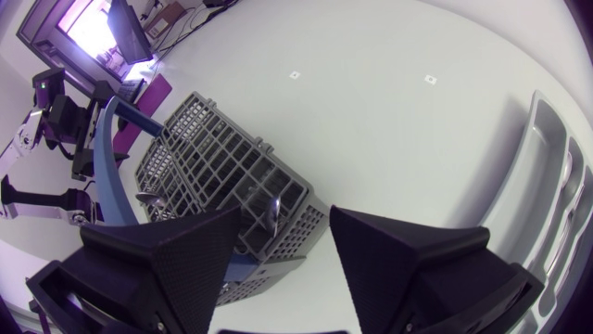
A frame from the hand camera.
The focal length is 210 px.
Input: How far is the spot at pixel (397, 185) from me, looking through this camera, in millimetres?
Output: 223 millimetres
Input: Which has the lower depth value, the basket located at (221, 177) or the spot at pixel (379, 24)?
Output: The basket located at (221, 177)
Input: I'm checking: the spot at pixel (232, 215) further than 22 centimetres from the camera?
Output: No
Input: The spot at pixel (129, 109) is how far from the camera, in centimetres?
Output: 18.9 centimetres
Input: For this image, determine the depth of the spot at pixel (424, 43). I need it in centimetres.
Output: 28.2 centimetres
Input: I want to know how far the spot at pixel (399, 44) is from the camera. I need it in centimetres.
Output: 30.1 centimetres
